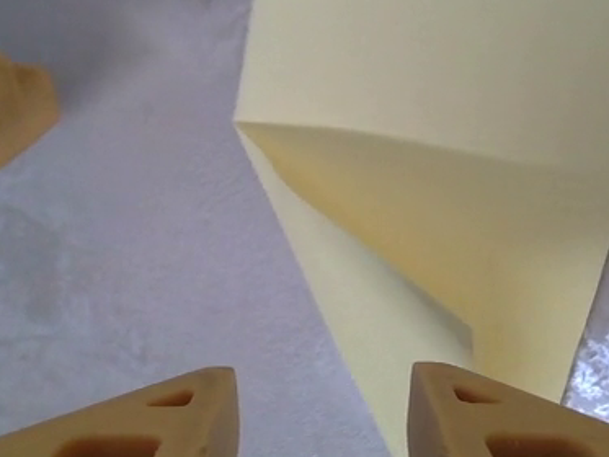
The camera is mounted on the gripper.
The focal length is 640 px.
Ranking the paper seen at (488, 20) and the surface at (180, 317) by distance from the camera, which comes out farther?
The surface at (180, 317)
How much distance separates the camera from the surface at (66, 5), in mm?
Roughly 210 millimeters
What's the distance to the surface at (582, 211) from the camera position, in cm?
Roughly 12.6 centimeters
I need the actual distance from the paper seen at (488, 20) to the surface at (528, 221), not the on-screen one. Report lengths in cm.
Roughly 4.3 centimeters
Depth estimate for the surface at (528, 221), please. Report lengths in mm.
Roughly 133 millimeters
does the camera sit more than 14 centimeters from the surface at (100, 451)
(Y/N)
N
